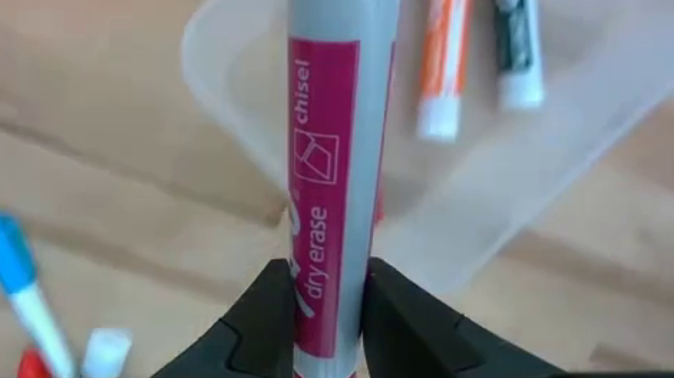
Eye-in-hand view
Q1. Is the gap between the camera and the orange marker at [448, 37] smaller than 10 cm? (yes/no)
A1. No

Q2. Work out which of the spot at pixel [547, 341] and the spot at pixel [182, 198] is closer to the camera.
A2. spot at pixel [182, 198]

Q3. I'm trying to tell which is farther from the camera, the pink marker at [339, 165] or the dark marker at [516, 25].
A3. dark marker

